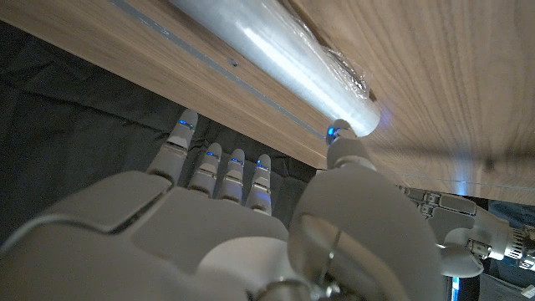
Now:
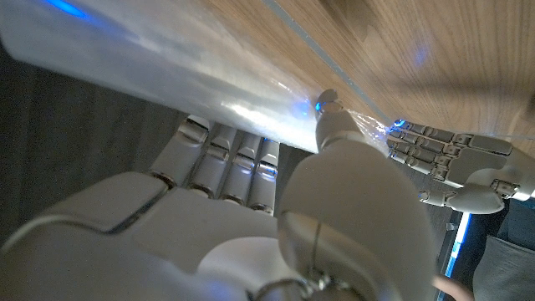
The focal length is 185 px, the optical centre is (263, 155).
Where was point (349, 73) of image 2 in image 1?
[324, 134]
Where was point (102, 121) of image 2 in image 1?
[73, 187]
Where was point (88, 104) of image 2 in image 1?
[59, 170]
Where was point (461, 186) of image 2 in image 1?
[442, 246]
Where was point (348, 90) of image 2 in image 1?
[325, 145]
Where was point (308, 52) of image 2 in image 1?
[283, 117]
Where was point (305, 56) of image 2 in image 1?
[281, 120]
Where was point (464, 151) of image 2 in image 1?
[436, 211]
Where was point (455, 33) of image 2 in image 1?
[409, 112]
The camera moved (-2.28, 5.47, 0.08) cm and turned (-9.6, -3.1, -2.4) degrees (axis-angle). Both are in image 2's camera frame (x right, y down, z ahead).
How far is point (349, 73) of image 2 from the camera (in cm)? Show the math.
Match in image 1: (324, 134)
Lens distortion: small, but non-square pixels can throw off triangulation
Depth by eye ≈ 39.7 cm
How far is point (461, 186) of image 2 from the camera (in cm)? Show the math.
Match in image 1: (442, 246)
Lens distortion: small, but non-square pixels can throw off triangulation
Depth by eye ≈ 32.8 cm
